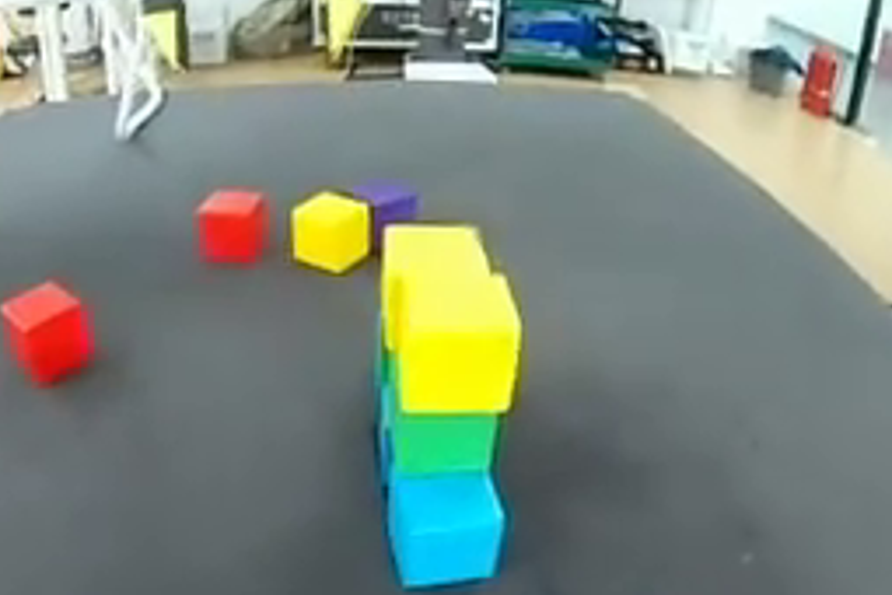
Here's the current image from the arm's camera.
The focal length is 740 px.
If the image were spun a whole turn in its own plane, would the yellow cube at pixel (463, 323) lie to the right or left of the red cube at pixel (43, 323)?
right
If a detector's box for the red cube at pixel (43, 323) landed squarely on the purple cube at pixel (386, 201), is the box displaced to the right or left of where it belongs?
right
